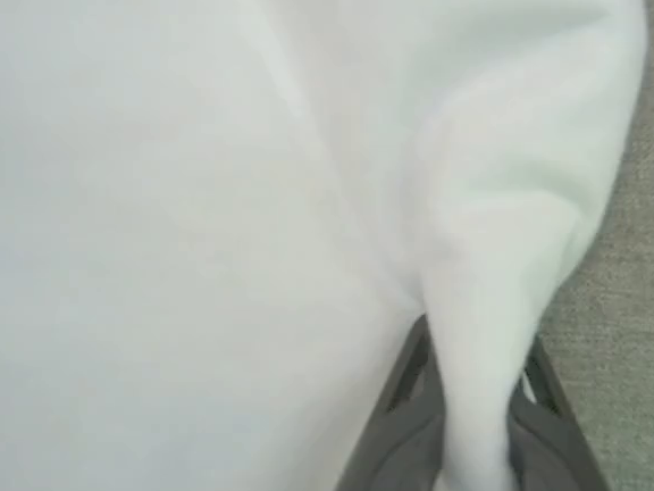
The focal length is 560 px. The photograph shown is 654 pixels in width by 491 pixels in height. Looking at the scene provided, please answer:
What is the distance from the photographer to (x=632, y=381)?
0.298 ft

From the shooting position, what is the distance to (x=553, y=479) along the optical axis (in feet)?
0.21

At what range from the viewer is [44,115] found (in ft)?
0.47

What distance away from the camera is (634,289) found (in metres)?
0.09

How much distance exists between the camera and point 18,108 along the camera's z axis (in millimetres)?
146

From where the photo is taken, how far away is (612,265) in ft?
0.31

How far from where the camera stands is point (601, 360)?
94 mm

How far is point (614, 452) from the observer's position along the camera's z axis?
3.55 inches
